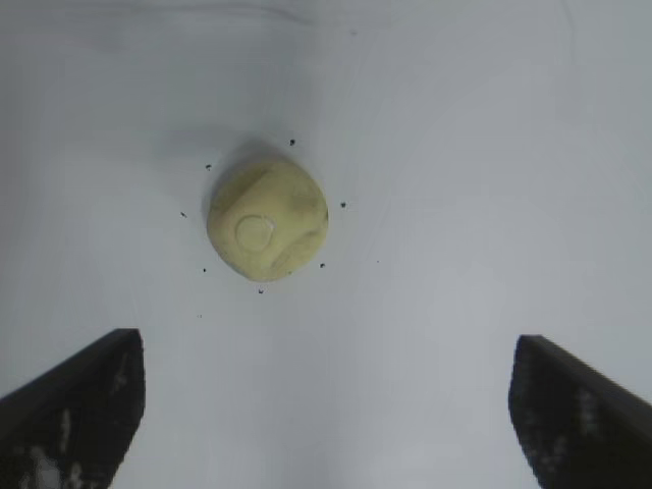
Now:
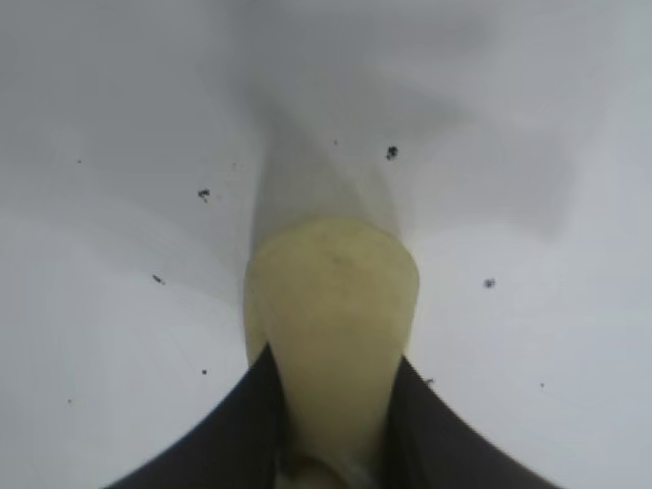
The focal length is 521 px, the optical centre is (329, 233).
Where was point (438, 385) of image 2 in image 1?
[328, 268]
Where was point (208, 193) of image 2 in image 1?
[210, 168]
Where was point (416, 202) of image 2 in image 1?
[306, 168]
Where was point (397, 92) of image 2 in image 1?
[294, 120]
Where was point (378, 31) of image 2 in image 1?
[283, 95]
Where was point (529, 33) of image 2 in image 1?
[345, 94]
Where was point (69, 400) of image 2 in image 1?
[128, 299]
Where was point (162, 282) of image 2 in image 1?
[186, 217]
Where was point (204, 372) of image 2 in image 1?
[205, 272]
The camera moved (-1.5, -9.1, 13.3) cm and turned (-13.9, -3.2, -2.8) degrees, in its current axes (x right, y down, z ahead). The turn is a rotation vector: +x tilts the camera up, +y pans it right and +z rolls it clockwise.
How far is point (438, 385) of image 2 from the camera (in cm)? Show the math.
Match in image 1: (328, 268)
Lens distortion: small
With the camera's turn undone = (328, 268) rotated by (13.9, 3.2, 2.8) degrees = (359, 141)
Shift in y = 141 - 385 = -244 px
Pixels from centre = 141 - 233 = -92 px
Depth = (focal length × move down - pixels from centre × move ahead) / shift = (521 × (-9.1) - (-92) × 13.3) / (-244) = (-4741.1 - (-1223.6)) / (-244) = -3517.5 / (-244) = 14.4 cm
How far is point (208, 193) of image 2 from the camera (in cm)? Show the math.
Match in image 1: (210, 168)
Lens distortion: small
With the camera's turn undone = (210, 168) rotated by (13.9, 3.2, 2.8) degrees = (240, 29)
Shift in y = 29 - 193 = -164 px
Pixels from centre = 29 - 233 = -204 px
Depth = (focal length × move down - pixels from centre × move ahead) / shift = (521 × (-9.1) - (-204) × 13.3) / (-164) = (-4741.1 - (-2713.2)) / (-164) = -2027.9 / (-164) = 12.4 cm
